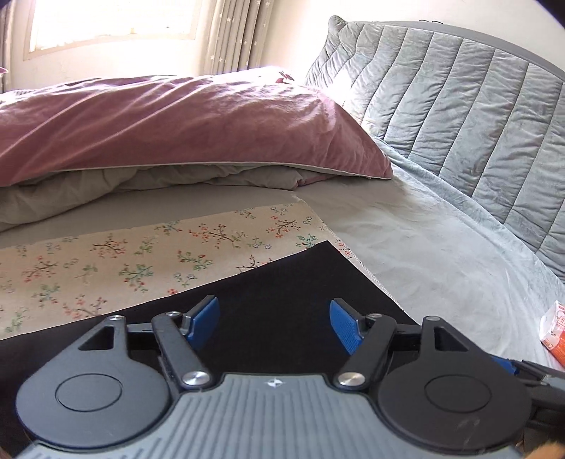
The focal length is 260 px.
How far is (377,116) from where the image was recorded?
952 millimetres

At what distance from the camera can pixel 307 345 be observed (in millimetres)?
241

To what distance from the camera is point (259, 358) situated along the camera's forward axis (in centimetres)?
21.9

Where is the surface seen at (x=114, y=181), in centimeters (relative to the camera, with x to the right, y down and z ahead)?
(-26.3, -9.7, 36.2)

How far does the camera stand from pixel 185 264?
0.300 meters

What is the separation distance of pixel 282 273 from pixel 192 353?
0.788 feet

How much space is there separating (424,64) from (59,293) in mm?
1191

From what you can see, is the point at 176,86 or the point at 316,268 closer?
the point at 316,268

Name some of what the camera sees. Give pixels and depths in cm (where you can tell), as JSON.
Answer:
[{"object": "mauve pillow", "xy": [177, 127], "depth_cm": 37.0}, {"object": "quilted grey headboard", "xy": [459, 106], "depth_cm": 63.3}, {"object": "orange-and-white carton", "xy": [554, 332]}, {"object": "floral cloth", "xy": [106, 258], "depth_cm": 27.4}]

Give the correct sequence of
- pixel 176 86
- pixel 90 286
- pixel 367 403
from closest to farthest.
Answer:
pixel 367 403 → pixel 90 286 → pixel 176 86

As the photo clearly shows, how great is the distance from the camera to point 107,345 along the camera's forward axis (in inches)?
3.13

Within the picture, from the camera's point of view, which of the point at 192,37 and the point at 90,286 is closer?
the point at 90,286

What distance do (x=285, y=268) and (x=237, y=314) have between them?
3.55 inches

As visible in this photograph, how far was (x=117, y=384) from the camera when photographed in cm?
5.1

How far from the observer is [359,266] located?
35.2 cm

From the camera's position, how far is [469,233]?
530 millimetres

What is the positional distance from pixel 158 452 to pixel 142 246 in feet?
1.021

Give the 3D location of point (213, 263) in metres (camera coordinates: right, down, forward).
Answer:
(-0.076, 0.027, 0.310)
